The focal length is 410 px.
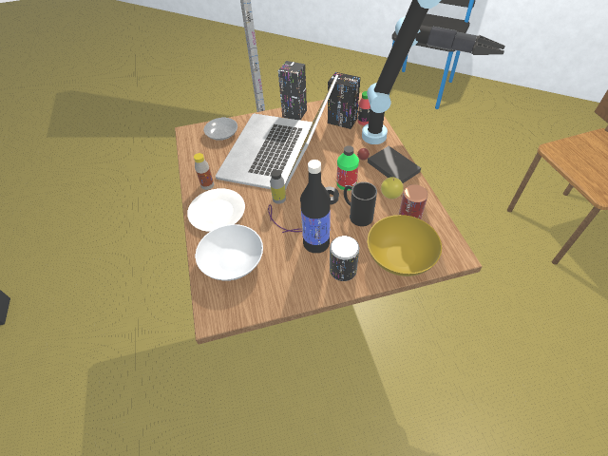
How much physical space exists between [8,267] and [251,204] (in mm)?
1755

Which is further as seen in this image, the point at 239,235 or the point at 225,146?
the point at 225,146

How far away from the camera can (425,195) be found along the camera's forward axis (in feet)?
3.61

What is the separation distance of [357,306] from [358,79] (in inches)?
42.51

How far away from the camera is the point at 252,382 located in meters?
1.78

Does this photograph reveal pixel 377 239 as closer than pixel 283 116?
Yes

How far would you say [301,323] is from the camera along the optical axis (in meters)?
1.94

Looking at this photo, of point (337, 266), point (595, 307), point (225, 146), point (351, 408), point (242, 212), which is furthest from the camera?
point (595, 307)

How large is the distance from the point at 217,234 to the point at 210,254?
0.06m

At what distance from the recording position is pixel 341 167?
4.023 ft

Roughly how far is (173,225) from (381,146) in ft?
4.66

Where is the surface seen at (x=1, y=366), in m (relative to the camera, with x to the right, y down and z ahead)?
(-1.390, 0.635, 1.868)

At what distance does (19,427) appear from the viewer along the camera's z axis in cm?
169.7

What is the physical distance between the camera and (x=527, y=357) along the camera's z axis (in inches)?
70.82

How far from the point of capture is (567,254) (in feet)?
6.99

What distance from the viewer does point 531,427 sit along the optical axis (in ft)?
5.32

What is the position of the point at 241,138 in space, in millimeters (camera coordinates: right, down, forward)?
(-223, -322, 1458)
